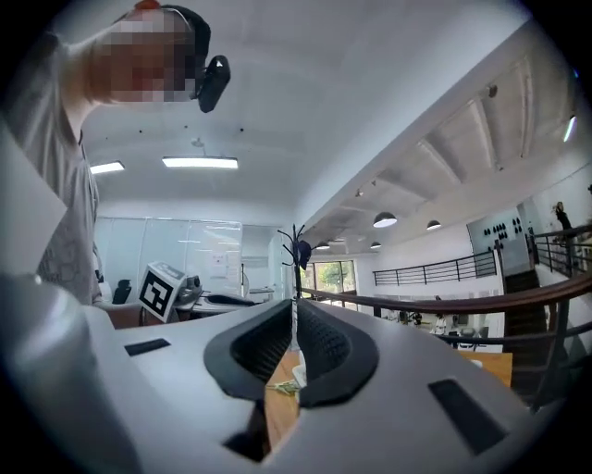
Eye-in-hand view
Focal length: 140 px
In this image, the depth of the surface at (385, 148) is roughly 3.0 feet.
In this image, the depth of the surface at (207, 159) is roughly 5.5 feet.
In this image, the depth of the surface at (246, 174) is roughly 10.2 feet.
In this image, the depth of the surface at (205, 252) is roughly 8.2 feet.
